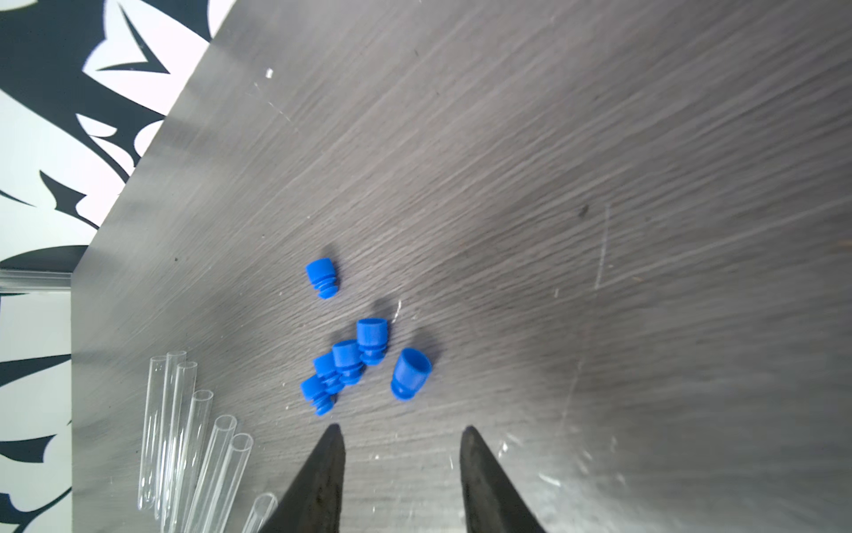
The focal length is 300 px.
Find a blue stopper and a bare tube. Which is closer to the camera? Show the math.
Blue stopper: pixel (412, 371), depth ≈ 13.4 cm
Bare tube: pixel (223, 431), depth ≈ 24.5 cm
Depths: 13.4 < 24.5
Answer: blue stopper
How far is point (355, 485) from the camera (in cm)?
16.5
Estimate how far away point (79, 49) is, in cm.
31.8
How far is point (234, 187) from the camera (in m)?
0.269
